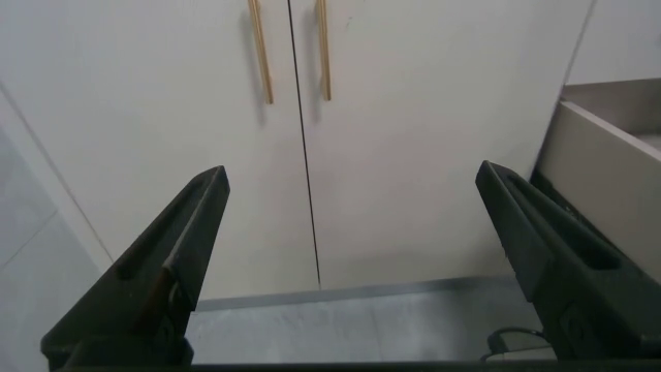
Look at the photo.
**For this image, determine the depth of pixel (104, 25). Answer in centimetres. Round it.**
approx. 41 centimetres

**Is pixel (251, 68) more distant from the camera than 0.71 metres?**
no

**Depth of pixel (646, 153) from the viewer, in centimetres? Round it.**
approx. 42 centimetres

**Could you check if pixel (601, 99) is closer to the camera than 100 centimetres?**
yes

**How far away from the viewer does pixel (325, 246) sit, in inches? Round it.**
approx. 27 inches

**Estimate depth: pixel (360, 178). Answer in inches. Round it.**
approx. 23 inches

